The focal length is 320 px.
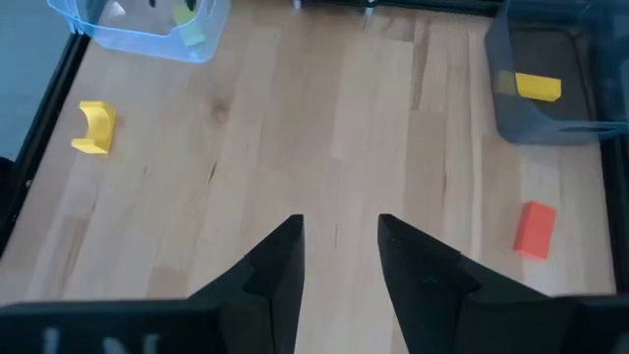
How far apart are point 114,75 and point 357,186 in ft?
1.249

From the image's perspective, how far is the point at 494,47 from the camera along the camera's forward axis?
0.411 m

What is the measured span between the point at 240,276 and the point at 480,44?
1.638 feet

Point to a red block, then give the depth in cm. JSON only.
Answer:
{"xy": [535, 229], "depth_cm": 35.7}

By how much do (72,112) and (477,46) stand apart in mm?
576

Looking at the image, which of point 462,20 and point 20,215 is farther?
point 462,20

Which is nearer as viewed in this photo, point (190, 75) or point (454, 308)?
point (454, 308)

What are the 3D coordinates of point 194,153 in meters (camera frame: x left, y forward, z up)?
(0.158, 0.413, 0.029)

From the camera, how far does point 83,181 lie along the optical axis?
16.06 inches

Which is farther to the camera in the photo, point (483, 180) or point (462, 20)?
point (462, 20)

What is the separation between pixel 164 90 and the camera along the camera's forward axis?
442 millimetres

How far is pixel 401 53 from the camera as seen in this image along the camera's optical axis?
0.445 meters

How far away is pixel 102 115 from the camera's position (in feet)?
1.352

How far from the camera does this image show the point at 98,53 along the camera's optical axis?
1.524ft

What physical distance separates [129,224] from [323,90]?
0.302m

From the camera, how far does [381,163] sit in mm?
401

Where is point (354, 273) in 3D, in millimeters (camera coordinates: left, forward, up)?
(-44, 363, -112)

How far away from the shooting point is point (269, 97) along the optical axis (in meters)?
0.433
